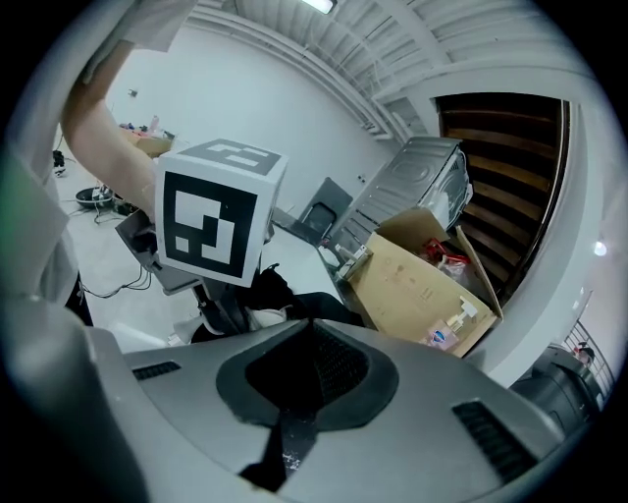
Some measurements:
Input: Measure how much further back pixel 391,193 is relative to pixel 442,241. Report lengths in inches. Number only.
Output: 9.5
Input: How much distance separates the camera from pixel 213,293 (inches)? Number only.
Output: 3.7
Input: Find the distance between pixel 250,260 and the camera. Report lengths in inches. Number only.
Output: 3.0
Input: What's the depth of pixel 371,183 in this frame (inches)? Number only.
Output: 98.8
Input: Which of the two, pixel 404,190 or pixel 220,268, is further from the camera?
Output: pixel 404,190
